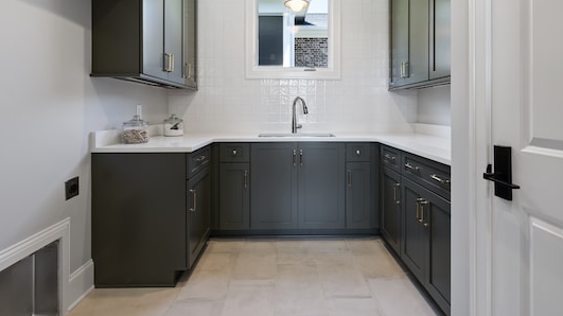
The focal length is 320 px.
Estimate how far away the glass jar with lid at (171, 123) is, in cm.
293.6
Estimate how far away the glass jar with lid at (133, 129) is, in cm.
235.2
